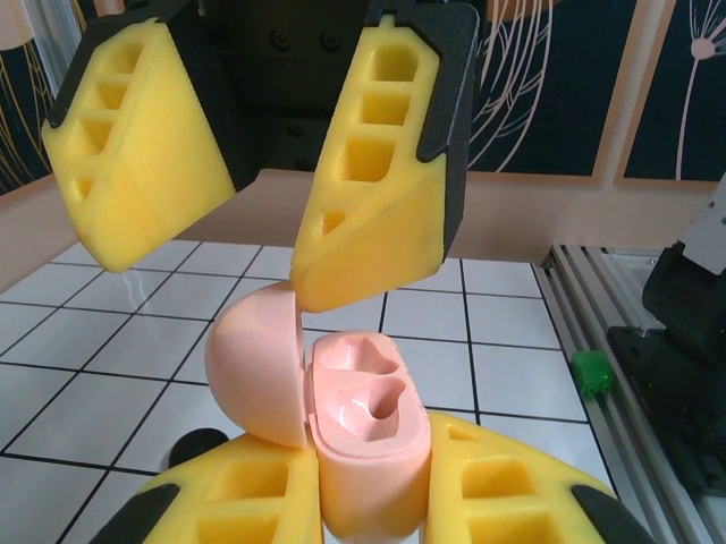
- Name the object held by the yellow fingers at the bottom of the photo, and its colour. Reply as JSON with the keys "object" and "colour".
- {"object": "small case", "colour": "pink"}
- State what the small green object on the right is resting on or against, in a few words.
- The silver metal rail
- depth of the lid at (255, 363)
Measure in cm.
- 7.2 cm
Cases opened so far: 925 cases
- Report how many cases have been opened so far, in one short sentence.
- So far, 925 cases have been opened.
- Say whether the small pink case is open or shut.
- Open
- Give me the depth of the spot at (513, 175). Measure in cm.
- 65.4 cm
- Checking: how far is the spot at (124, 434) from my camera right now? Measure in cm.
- 39.1 cm
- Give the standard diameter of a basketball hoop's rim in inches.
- 18 inches
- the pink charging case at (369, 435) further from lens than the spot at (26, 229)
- nope
